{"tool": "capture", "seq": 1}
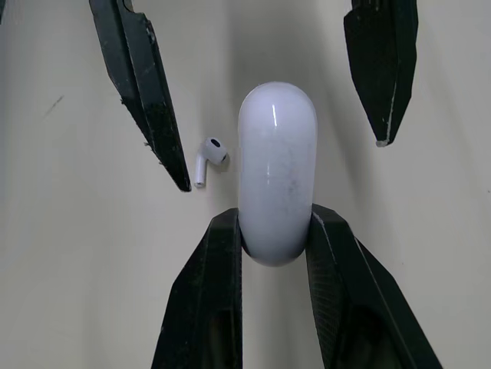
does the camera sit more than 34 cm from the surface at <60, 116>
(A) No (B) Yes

A

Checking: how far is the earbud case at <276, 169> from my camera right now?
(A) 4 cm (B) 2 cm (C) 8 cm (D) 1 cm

C

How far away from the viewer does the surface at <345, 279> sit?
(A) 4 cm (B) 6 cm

B

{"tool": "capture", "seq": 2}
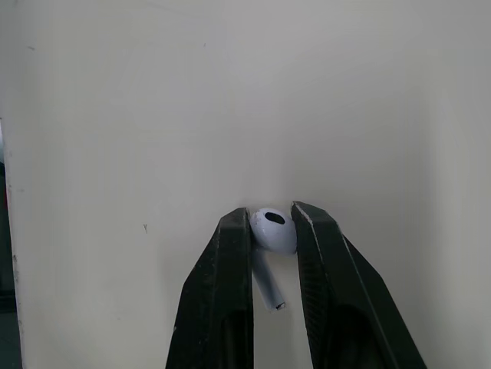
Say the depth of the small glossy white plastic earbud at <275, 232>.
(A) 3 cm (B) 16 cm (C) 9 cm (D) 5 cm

C

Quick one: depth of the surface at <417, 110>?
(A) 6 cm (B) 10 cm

B

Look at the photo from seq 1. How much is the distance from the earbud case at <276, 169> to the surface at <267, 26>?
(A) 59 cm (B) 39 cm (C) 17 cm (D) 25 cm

C

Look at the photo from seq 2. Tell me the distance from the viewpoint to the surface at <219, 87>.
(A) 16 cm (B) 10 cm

B

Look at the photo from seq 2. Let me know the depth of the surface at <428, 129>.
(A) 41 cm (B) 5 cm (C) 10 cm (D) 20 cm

C

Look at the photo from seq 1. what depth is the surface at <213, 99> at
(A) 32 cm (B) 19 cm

B

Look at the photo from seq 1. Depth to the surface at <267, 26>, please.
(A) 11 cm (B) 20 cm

B

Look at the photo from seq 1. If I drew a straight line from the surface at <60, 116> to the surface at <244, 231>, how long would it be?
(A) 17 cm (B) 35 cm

A

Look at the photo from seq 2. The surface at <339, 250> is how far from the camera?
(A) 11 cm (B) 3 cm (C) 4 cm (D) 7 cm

D

